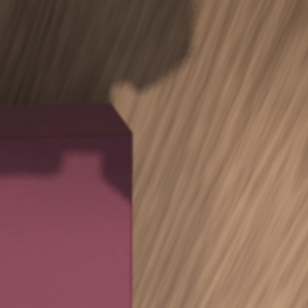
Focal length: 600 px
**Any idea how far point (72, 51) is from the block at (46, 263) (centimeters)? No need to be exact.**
7 cm.

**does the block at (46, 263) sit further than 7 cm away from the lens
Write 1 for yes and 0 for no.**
1

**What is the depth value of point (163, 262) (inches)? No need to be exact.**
8 in.

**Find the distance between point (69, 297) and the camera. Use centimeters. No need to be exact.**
14 cm.

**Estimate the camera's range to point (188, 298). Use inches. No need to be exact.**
8 in.

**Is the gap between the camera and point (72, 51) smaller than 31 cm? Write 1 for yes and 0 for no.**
1

